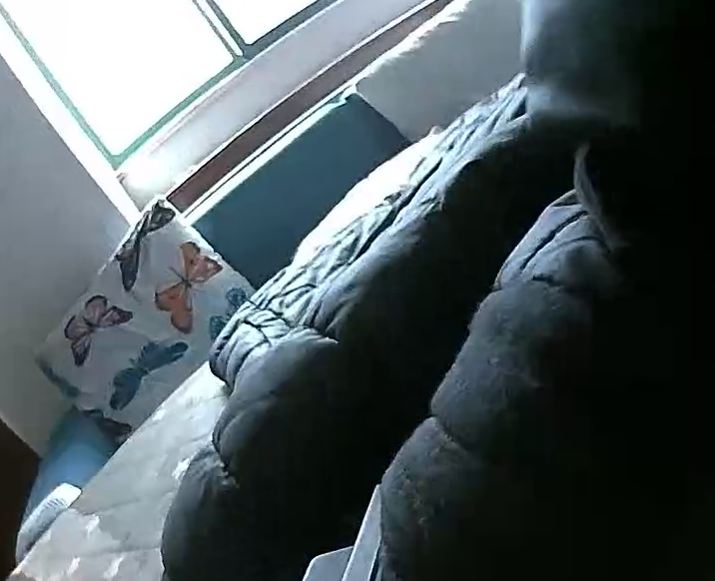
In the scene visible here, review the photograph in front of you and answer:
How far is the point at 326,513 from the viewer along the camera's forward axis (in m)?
0.142

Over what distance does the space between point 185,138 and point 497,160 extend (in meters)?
2.470

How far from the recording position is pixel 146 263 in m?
1.711

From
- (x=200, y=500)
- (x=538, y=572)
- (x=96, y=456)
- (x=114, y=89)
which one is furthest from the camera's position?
(x=114, y=89)

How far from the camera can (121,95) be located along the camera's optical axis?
8.290 feet

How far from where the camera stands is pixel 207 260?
1.740 meters

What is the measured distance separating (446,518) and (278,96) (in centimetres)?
255.5

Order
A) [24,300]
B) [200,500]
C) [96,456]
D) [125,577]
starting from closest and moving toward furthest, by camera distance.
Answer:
[200,500] < [125,577] < [96,456] < [24,300]

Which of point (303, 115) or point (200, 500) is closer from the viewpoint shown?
point (200, 500)

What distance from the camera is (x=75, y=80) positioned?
245.4cm

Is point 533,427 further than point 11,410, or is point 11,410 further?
point 11,410

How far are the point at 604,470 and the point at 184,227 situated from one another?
69.37 inches

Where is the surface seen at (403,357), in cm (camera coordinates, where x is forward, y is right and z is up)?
(15.0, 1.1, -1.7)

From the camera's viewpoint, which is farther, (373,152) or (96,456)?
(373,152)

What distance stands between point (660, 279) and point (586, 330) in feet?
0.056

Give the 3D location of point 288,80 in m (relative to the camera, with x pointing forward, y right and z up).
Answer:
(2.473, -0.318, 0.880)

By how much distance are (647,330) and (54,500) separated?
4.460 ft

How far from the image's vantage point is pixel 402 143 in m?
1.870

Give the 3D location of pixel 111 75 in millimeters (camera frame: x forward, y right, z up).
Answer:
(2496, -1149, 962)

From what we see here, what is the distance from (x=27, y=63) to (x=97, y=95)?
416 mm

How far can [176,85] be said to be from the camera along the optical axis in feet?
8.475

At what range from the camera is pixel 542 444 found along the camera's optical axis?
85 millimetres

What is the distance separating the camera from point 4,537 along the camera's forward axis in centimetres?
194.8
